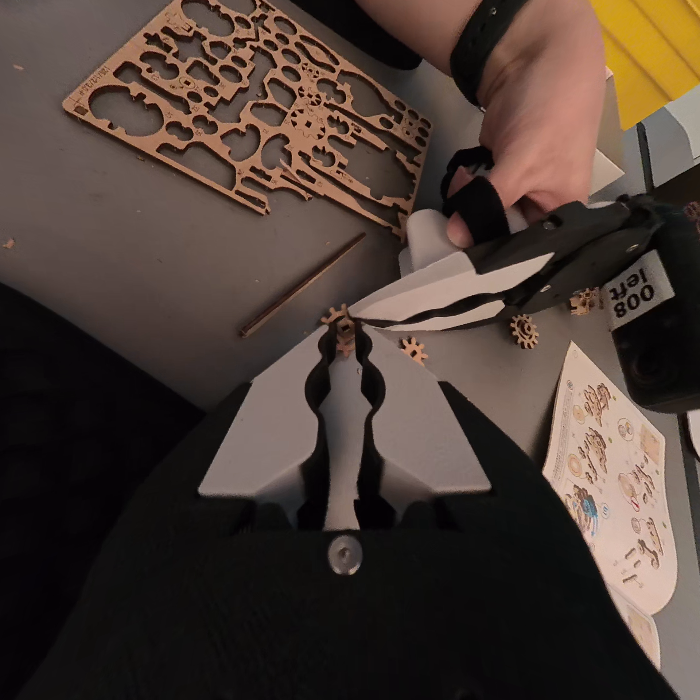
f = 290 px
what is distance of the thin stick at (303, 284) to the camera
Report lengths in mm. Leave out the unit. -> 161
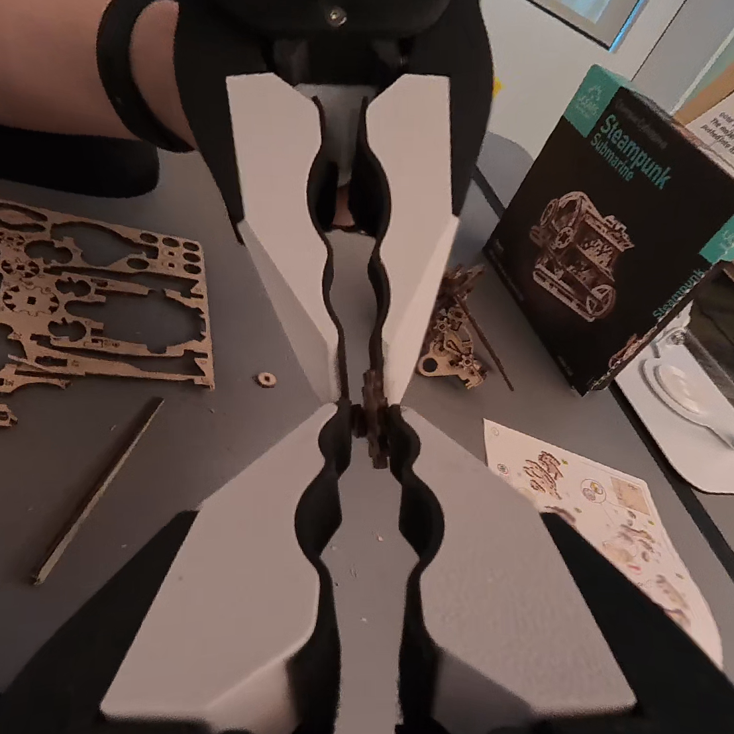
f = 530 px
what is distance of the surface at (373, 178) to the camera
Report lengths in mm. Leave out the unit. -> 170
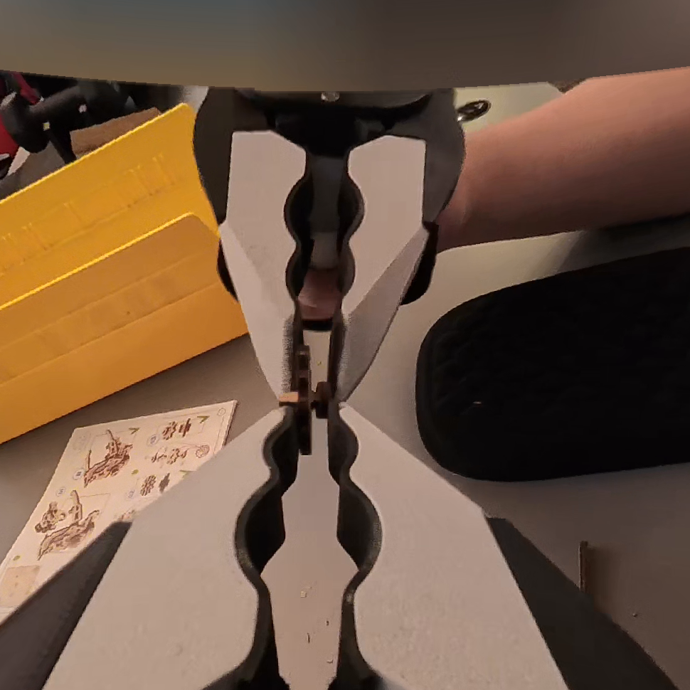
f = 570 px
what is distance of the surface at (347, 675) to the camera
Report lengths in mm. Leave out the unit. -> 68
